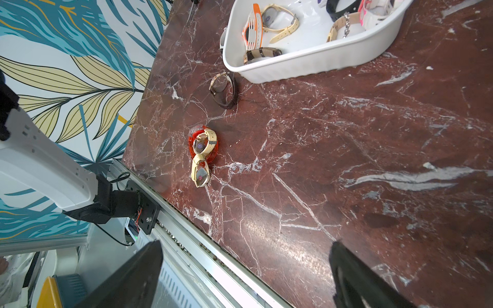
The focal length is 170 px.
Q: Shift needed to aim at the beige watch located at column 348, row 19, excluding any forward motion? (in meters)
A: Right 0.138 m, up 0.131 m.
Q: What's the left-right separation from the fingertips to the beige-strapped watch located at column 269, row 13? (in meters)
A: Right 0.048 m.
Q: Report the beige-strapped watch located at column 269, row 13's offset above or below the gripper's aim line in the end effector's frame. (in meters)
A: Up 0.157 m.
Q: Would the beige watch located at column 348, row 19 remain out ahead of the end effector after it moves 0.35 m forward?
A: No.
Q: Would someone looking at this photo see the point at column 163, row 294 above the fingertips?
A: No.
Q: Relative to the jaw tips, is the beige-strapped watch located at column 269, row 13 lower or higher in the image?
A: Higher.
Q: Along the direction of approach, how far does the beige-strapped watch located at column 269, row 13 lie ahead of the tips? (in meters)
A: 0.328 m.
